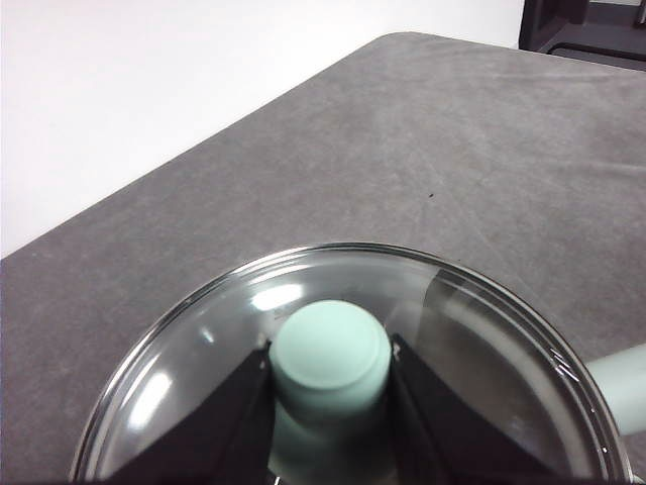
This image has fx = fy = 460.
If I'm looking through this camera, how far away is the point at (159,84)?
a: 232 millimeters b: 487 millimeters c: 1024 millimeters
Answer:
b
Now determine: the point at (110,238) or the point at (435,423), which is farther from the camera?
a: the point at (435,423) b: the point at (110,238)
Answer:
b
In this picture, how far from the camera is the point at (432,37)?
a: 1464 millimeters b: 738 millimeters
Answer:
b
